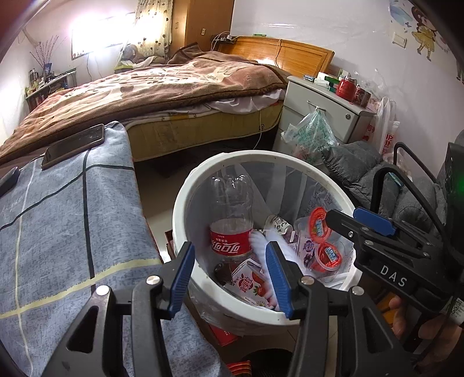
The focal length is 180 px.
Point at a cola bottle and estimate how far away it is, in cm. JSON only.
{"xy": [231, 227], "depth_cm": 22.6}
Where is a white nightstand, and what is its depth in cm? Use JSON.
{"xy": [348, 121], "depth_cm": 53.6}
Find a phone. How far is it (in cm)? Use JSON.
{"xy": [92, 136], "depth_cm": 26.2}
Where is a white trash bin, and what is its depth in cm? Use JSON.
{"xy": [289, 186], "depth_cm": 29.2}
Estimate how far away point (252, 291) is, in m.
0.20
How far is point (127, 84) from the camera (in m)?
0.86
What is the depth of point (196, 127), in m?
0.69
